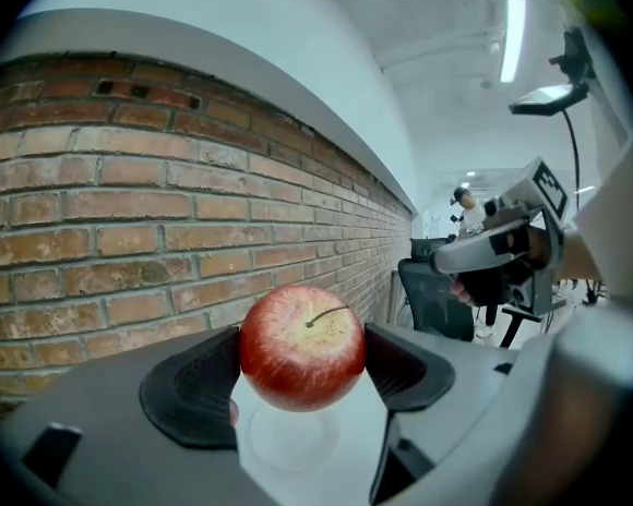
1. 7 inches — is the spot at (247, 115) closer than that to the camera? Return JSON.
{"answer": false}
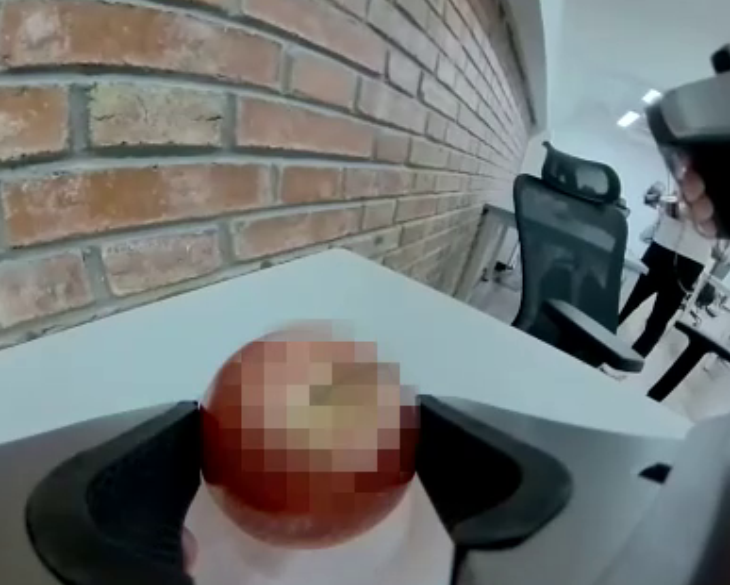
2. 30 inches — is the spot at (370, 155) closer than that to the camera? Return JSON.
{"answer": true}
